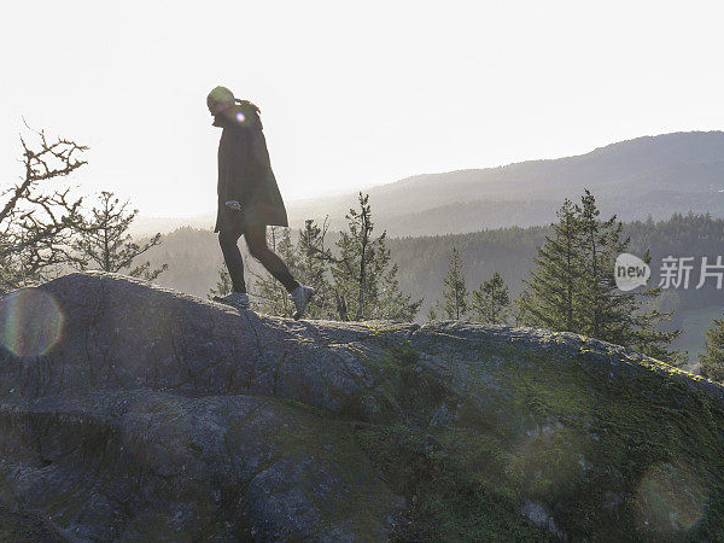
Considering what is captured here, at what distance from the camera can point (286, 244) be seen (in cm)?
4133

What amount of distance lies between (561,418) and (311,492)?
7.69 feet

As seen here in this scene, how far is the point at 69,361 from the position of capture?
17.7 feet

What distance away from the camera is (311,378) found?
16.9 feet

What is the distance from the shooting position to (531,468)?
13.5 ft

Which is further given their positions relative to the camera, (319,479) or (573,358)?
(573,358)

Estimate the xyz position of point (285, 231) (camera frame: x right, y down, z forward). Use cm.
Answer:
(-650, -346, 4283)

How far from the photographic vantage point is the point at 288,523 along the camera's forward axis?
384cm

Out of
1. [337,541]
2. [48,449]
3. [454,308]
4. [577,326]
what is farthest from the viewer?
[454,308]

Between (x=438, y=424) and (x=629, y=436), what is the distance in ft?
5.66

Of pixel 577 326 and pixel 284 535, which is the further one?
pixel 577 326

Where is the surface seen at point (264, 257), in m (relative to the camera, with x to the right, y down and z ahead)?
(-1.32, -0.19, 6.84)

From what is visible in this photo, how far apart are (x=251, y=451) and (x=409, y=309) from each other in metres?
34.4

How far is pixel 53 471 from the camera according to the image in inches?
189

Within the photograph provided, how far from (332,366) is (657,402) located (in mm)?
3255

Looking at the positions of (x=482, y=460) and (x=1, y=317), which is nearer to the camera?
(x=482, y=460)

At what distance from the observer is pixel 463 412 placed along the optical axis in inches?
187

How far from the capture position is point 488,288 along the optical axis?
38.5m

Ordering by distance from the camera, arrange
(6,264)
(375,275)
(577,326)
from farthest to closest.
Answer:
1. (375,275)
2. (577,326)
3. (6,264)

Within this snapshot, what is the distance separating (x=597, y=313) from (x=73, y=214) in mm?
23877

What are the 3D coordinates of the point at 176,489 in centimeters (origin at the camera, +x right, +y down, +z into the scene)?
(-154, 183, 424)

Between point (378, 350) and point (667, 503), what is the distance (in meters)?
3.09

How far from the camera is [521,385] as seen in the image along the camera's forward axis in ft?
16.0
